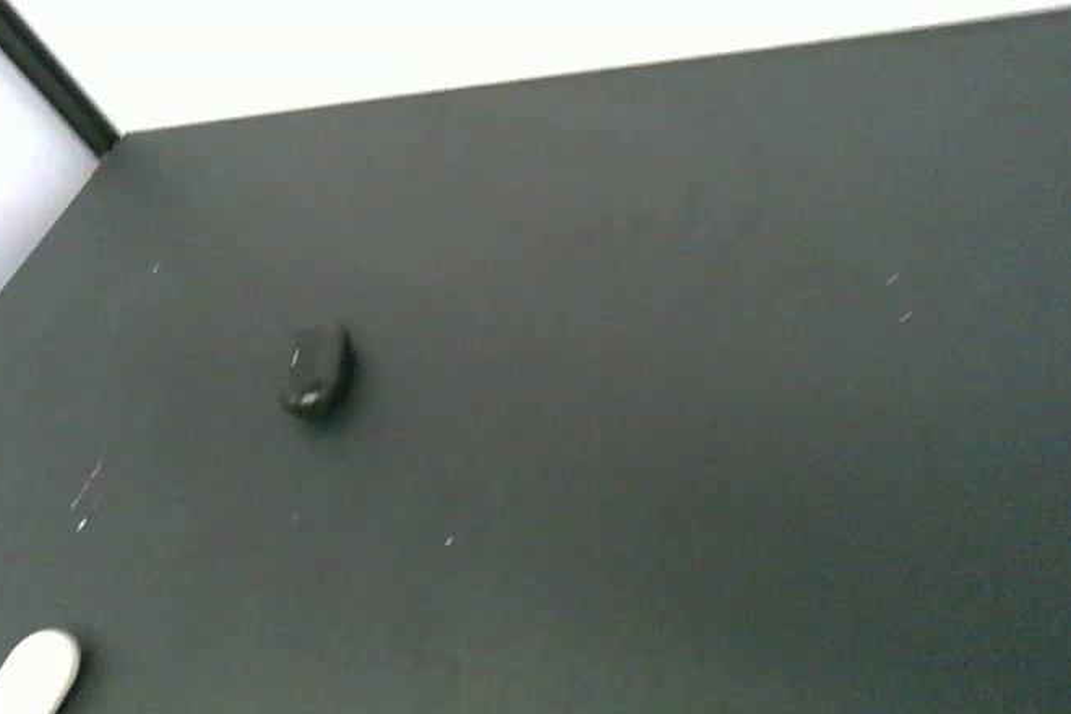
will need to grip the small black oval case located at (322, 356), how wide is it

Approximately 38 mm.

